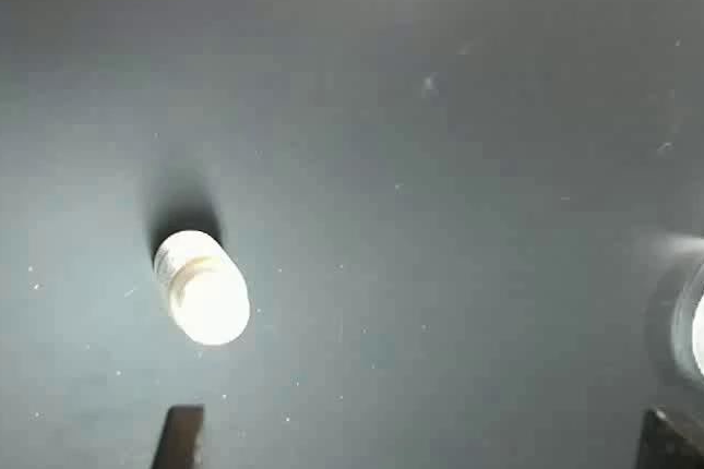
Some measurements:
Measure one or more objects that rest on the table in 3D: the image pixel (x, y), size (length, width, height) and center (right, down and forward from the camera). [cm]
- white pill bottle: [204, 292], [4.5, 4.4, 11.6], [-9.8, 2.8, 50.2] cm

